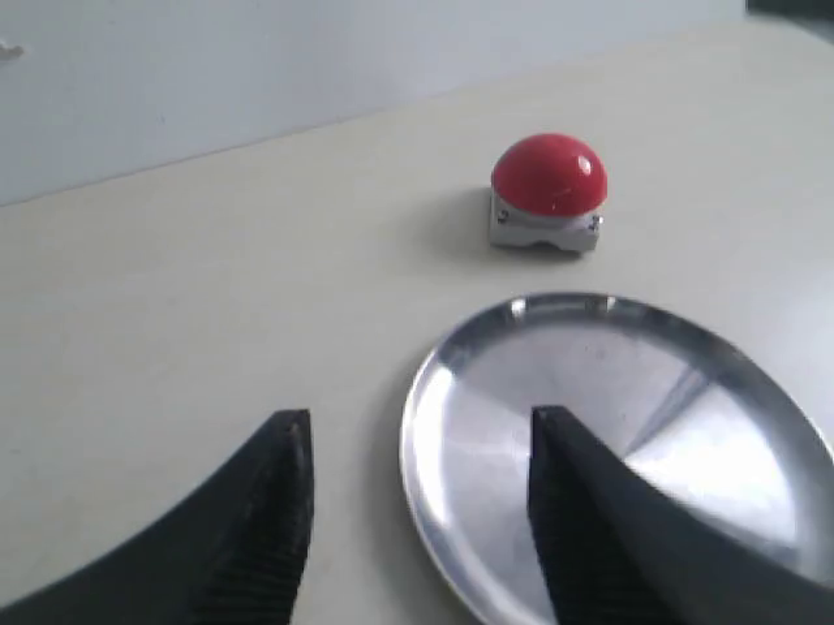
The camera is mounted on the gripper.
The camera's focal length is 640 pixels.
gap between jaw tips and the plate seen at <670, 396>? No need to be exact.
35cm

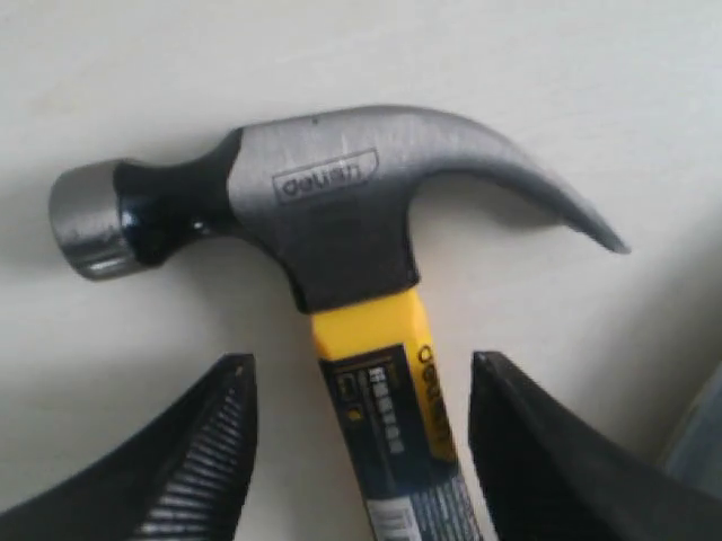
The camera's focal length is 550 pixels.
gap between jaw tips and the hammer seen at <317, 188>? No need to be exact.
5cm

